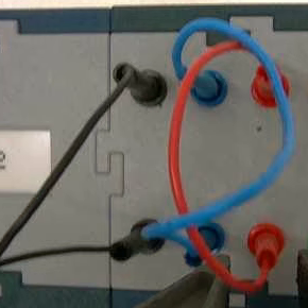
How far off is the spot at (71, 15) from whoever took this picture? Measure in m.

About 0.186 m.

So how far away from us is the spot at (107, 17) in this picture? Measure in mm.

About 183 mm.

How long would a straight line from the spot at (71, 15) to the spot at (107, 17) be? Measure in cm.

About 1.4 cm.

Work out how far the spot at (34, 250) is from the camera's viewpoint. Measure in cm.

About 19.0 cm.

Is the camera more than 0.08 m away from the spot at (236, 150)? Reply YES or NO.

YES.

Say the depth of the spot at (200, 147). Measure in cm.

About 17.4 cm.

